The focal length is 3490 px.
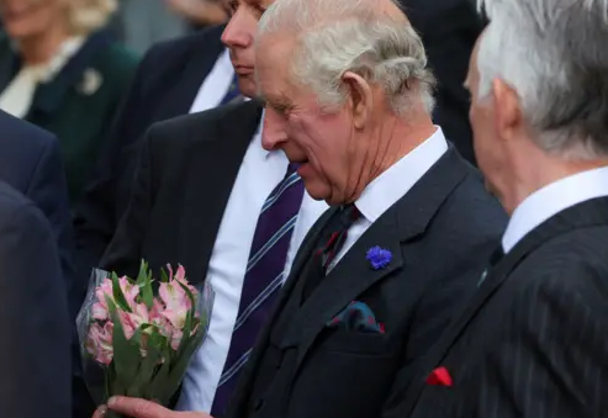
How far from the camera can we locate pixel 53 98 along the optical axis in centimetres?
1238

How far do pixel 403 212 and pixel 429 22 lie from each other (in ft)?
12.1

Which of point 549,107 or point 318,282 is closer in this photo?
point 549,107

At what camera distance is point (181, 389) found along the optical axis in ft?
26.7

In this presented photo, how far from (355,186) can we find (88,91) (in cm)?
524

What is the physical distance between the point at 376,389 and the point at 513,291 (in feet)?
4.59

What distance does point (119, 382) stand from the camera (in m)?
7.58

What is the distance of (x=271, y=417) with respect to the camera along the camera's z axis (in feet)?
24.0

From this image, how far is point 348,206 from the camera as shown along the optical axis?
7.42 meters

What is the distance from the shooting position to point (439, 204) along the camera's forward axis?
7237mm

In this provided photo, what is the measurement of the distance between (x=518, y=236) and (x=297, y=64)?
1401 millimetres

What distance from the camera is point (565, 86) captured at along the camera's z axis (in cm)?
576

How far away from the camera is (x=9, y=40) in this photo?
1329cm

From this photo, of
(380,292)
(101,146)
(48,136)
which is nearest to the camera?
(380,292)

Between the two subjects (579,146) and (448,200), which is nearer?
(579,146)

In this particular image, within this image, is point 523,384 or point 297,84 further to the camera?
point 297,84

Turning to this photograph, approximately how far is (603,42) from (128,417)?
2.12m

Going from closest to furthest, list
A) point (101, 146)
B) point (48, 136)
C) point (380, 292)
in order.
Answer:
point (380, 292) → point (48, 136) → point (101, 146)

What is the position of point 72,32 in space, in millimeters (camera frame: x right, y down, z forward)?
(-867, -659, 13051)

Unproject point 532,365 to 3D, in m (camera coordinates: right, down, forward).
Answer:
(0.36, 0.25, 5.54)

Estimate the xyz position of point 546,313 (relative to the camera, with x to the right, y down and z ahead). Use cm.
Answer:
(39, 17, 554)

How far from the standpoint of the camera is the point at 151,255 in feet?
27.7

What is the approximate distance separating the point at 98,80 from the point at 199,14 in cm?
677
